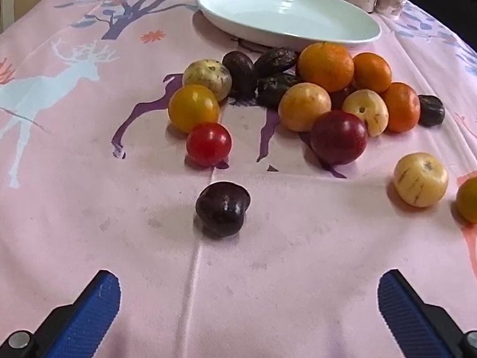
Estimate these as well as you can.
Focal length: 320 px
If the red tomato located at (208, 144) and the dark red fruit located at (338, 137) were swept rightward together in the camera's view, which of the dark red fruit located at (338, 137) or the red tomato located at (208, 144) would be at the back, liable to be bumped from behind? The red tomato
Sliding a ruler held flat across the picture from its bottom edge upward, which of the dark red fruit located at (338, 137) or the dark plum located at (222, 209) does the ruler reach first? The dark plum
